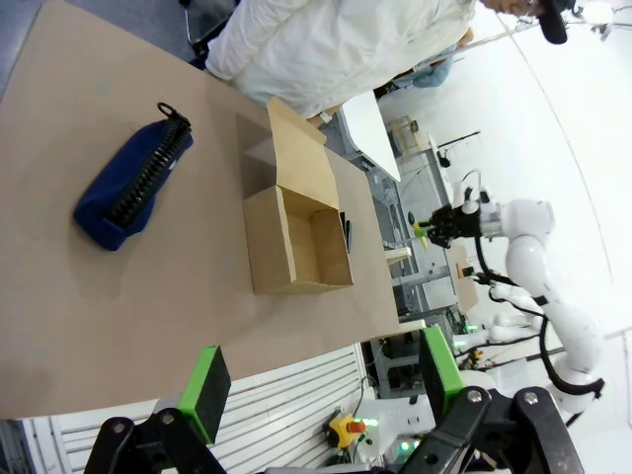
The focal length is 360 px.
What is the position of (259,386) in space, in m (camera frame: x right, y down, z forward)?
(-0.129, 0.324, 0.753)

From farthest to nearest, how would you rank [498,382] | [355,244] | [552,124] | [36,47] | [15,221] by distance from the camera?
[552,124], [498,382], [355,244], [36,47], [15,221]

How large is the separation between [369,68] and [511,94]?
4.245 m

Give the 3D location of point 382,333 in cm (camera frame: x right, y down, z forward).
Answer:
(20.5, 28.2, 107.1)

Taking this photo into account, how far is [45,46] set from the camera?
1.162 ft

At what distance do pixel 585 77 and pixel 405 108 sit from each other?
2641 millimetres

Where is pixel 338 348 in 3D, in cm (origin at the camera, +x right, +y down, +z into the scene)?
(5.2, 25.2, 82.6)

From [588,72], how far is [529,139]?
137.5 centimetres

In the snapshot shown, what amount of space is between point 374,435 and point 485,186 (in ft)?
12.675

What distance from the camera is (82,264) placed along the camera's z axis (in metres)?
0.371

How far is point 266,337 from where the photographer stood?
0.625m

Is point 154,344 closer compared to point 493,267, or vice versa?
point 154,344

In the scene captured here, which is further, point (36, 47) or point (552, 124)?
point (552, 124)

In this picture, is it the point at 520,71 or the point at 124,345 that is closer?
the point at 124,345

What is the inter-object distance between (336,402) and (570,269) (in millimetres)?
3780

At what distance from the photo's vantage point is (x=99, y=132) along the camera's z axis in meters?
0.429

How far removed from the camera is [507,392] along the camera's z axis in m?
2.306

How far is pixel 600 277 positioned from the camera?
10.429ft

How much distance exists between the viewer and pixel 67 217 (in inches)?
14.38

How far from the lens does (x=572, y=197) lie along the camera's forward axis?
3.444 m

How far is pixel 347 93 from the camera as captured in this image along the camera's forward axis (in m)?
0.876

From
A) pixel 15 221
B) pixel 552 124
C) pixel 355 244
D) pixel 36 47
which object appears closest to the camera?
pixel 15 221

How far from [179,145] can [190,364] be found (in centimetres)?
30.4
